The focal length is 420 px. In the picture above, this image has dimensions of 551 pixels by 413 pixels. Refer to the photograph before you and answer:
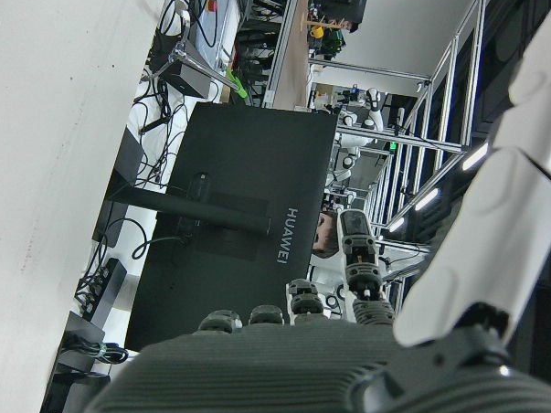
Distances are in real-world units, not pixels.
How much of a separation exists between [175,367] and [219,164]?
30.63 inches

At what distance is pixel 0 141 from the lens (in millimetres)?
449

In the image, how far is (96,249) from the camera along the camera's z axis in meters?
0.815

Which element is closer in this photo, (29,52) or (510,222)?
(510,222)

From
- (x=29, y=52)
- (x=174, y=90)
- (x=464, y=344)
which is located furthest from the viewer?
(x=174, y=90)

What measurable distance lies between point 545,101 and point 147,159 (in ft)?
3.036

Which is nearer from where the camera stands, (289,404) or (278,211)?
(289,404)

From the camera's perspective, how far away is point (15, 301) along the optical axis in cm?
51.2

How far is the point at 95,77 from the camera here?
0.595 m

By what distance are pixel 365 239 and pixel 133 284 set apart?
2.643ft

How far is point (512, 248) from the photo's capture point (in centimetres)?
9.5

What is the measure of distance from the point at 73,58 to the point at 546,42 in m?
0.562

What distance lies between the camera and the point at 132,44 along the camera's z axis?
2.216 ft

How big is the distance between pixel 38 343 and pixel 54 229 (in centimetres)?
15.8

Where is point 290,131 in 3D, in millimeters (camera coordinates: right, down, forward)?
(30, -153, 864)

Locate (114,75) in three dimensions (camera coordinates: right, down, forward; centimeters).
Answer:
(-24.3, -19.8, 64.3)

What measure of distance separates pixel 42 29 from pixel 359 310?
480mm

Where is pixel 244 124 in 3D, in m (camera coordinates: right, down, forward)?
(-0.065, -0.171, 0.890)

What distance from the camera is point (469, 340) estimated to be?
0.088m

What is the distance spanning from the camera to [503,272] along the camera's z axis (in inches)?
3.72

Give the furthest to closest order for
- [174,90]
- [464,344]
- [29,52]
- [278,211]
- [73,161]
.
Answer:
[174,90]
[278,211]
[73,161]
[29,52]
[464,344]

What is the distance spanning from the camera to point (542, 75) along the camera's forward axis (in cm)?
10.7

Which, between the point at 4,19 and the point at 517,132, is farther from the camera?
the point at 4,19
